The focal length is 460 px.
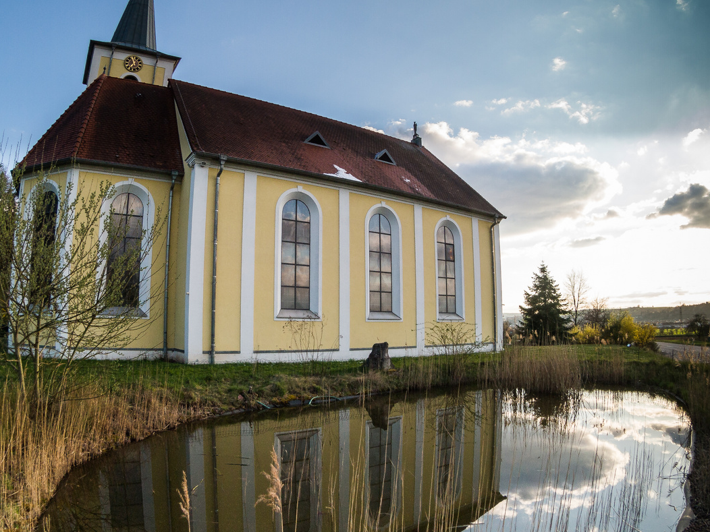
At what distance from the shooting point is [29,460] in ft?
14.5

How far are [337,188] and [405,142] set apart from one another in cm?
876

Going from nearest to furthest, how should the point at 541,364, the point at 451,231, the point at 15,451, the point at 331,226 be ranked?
1. the point at 15,451
2. the point at 541,364
3. the point at 331,226
4. the point at 451,231

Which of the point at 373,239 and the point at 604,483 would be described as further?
the point at 373,239

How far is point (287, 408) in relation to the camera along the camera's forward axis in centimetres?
873

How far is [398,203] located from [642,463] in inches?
450

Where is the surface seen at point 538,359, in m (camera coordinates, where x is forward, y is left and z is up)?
(11.45, -4.51, -2.32)

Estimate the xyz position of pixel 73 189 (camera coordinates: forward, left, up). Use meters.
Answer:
(11.62, 7.21, 1.95)

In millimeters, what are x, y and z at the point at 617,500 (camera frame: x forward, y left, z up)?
(4504, -2542, -2282)

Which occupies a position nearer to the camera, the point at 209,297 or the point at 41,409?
the point at 41,409

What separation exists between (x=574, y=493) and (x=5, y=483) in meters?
5.44

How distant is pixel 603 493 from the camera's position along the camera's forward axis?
466 centimetres

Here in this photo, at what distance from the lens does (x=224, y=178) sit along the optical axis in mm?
12545

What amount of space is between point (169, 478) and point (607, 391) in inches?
393

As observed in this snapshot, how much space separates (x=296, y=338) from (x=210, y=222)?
157 inches

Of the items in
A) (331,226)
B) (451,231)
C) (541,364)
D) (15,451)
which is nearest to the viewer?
(15,451)

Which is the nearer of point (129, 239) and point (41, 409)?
point (41, 409)

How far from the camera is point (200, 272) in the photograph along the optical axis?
11.8 metres

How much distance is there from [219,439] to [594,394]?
8407 mm

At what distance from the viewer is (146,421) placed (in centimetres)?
686

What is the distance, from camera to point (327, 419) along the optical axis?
7888 millimetres

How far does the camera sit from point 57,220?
5.16 m

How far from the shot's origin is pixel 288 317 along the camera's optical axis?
512 inches
